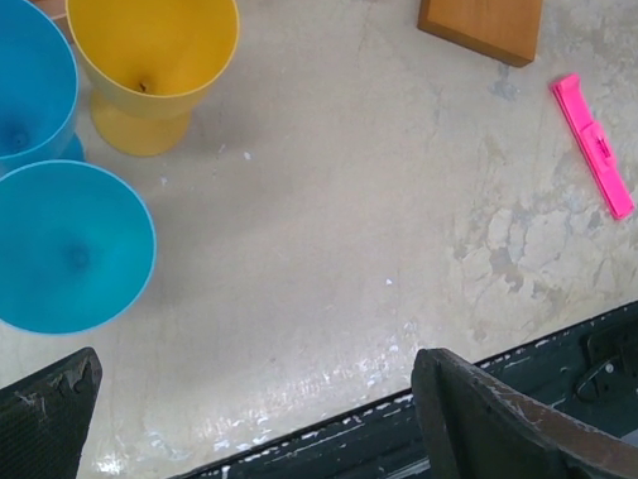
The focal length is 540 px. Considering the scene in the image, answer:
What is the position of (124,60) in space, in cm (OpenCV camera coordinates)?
(-12.7, -11.7, 35.4)

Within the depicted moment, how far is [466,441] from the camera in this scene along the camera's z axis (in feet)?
0.384

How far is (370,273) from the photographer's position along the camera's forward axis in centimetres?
48.1

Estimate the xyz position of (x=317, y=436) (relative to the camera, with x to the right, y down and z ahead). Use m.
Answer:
(-0.002, 0.166, 0.449)

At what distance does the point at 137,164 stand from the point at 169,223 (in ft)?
0.168

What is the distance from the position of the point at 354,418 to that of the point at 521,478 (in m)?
0.386

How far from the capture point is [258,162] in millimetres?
454

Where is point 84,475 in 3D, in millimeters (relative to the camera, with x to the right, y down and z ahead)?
(-175, 175, 386)

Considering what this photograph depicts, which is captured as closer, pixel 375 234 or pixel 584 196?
pixel 375 234

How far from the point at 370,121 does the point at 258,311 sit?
7.73 inches

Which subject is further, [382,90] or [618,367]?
[618,367]

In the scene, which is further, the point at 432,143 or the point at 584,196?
the point at 584,196

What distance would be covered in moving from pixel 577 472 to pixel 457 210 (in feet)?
1.494

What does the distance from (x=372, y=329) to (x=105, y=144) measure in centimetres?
26.7

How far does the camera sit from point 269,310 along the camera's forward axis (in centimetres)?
44.7

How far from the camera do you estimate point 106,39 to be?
1.058 feet

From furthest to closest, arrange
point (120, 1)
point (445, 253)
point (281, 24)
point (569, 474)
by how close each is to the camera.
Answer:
point (445, 253), point (281, 24), point (120, 1), point (569, 474)

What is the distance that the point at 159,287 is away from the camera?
1.367 feet

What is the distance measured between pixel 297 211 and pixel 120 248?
6.84 inches

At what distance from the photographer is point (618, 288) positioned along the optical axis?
0.581m

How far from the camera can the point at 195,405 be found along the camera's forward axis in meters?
0.419

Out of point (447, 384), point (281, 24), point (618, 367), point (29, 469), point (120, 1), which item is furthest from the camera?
point (618, 367)

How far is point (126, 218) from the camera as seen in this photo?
0.954 ft
